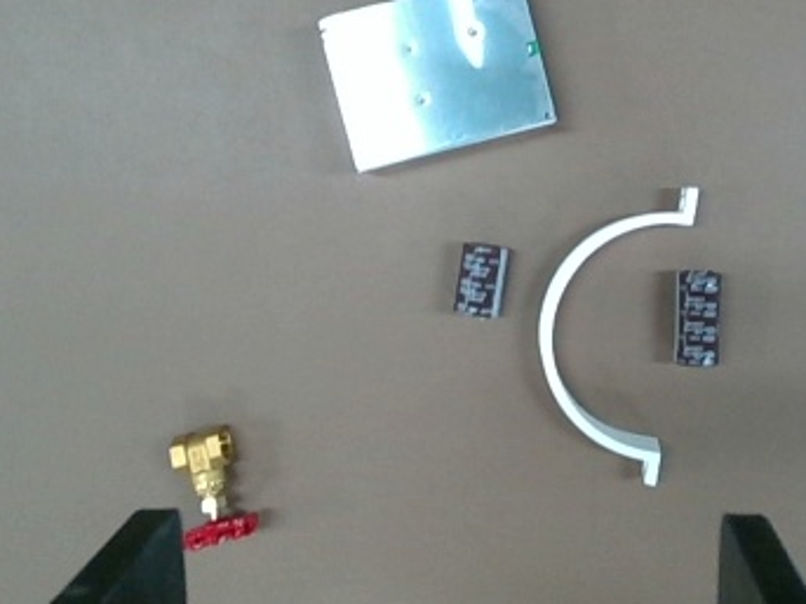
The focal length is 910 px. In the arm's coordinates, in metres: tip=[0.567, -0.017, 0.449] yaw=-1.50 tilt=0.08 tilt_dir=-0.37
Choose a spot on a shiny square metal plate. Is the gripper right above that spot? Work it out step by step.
Shiny square metal plate: at (435, 69)
Going straight down, the gripper lands at: (471, 306)
Gap right in the picture ≈ -0.019 m
Gap up in the picture ≈ 0.151 m
Picture right, in the arm's axes = (cos(yaw), sin(yaw)) = (cos(-1.50), sin(-1.50)) = (0.071, -0.997)
Picture up, in the arm's axes = (-sin(yaw), cos(yaw)) = (0.997, 0.071)
Move = gap right * picture right + gap up * picture up = -0.019 * (0.071, -0.997) + 0.151 * (0.997, 0.071) = (0.149, 0.030) m
Target = tip + move = (0.567, -0.017) + (0.149, 0.030) = (0.716, 0.013) m
Distance to move = sqrt(0.149^2 + 0.030^2) = 0.152 m
Lined up (within 0.02 m)? 0.152 >= 0.02, so no
